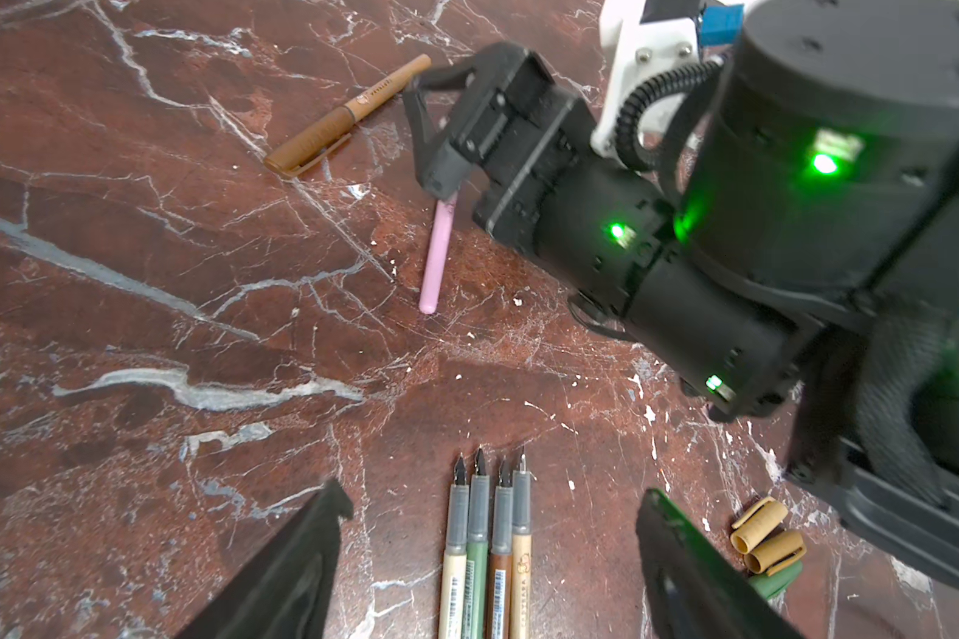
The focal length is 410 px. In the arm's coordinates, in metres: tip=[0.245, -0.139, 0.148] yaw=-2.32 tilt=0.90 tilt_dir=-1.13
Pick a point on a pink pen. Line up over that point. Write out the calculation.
Pink pen: at (443, 215)
Going straight down, the gripper lands at: (368, 476)
Gap right in the image: about 0.030 m
Gap up in the image: about 0.141 m
Image right, in the arm's axes = (cos(yaw), sin(yaw)) = (cos(-2.32), sin(-2.32)) = (-0.681, -0.732)
Image up, in the arm's axes = (-sin(yaw), cos(yaw)) = (0.732, -0.681)
Move = gap right * image right + gap up * image up = 0.030 * (-0.681, -0.732) + 0.141 * (0.732, -0.681) = (0.083, -0.118) m
Target = tip + move = (0.245, -0.139) + (0.083, -0.118) = (0.328, -0.257) m
Distance to move = sqrt(0.083^2 + (-0.118)^2) = 0.144 m
Lined up to begin with (within 0.02 m)? 0.144 >= 0.02, so no
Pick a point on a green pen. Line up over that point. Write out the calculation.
Green pen: at (480, 484)
Going straight down, the gripper lands at: (368, 476)
Gap right in the image: about 0.059 m
Gap up in the image: about -0.005 m
Image right, in the arm's axes = (cos(yaw), sin(yaw)) = (cos(-2.32), sin(-2.32)) = (-0.681, -0.732)
Image up, in the arm's axes = (-sin(yaw), cos(yaw)) = (0.732, -0.681)
Move = gap right * image right + gap up * image up = 0.059 * (-0.681, -0.732) + (-0.005) * (0.732, -0.681) = (-0.044, -0.040) m
Target = tip + move = (0.245, -0.139) + (-0.044, -0.040) = (0.201, -0.179) m
Distance to move = sqrt((-0.044)^2 + (-0.040)^2) = 0.059 m
Lined up to begin with (within 0.02 m)? 0.059 >= 0.02, so no
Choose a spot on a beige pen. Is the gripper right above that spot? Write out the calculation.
Beige pen: at (520, 524)
Going straight down, the gripper lands at: (368, 476)
Gap right in the image: about 0.085 m
Gap up in the image: about -0.025 m
Image right, in the arm's axes = (cos(yaw), sin(yaw)) = (cos(-2.32), sin(-2.32)) = (-0.681, -0.732)
Image up, in the arm's axes = (-sin(yaw), cos(yaw)) = (0.732, -0.681)
Move = gap right * image right + gap up * image up = 0.085 * (-0.681, -0.732) + (-0.025) * (0.732, -0.681) = (-0.076, -0.045) m
Target = tip + move = (0.245, -0.139) + (-0.076, -0.045) = (0.169, -0.184) m
Distance to move = sqrt((-0.076)^2 + (-0.045)^2) = 0.088 m
Lined up (within 0.02 m)? 0.088 >= 0.02, so no
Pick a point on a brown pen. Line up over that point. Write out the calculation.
Brown pen: at (326, 134)
Going straight down, the gripper lands at: (368, 476)
Gap right in the image: about -0.044 m
Gap up in the image: about 0.179 m
Image right, in the arm's axes = (cos(yaw), sin(yaw)) = (cos(-2.32), sin(-2.32)) = (-0.681, -0.732)
Image up, in the arm's axes = (-sin(yaw), cos(yaw)) = (0.732, -0.681)
Move = gap right * image right + gap up * image up = -0.044 * (-0.681, -0.732) + 0.179 * (0.732, -0.681) = (0.161, -0.090) m
Target = tip + move = (0.245, -0.139) + (0.161, -0.090) = (0.406, -0.229) m
Distance to move = sqrt(0.161^2 + (-0.090)^2) = 0.184 m
Lined up to begin with (within 0.02 m)? 0.184 >= 0.02, so no
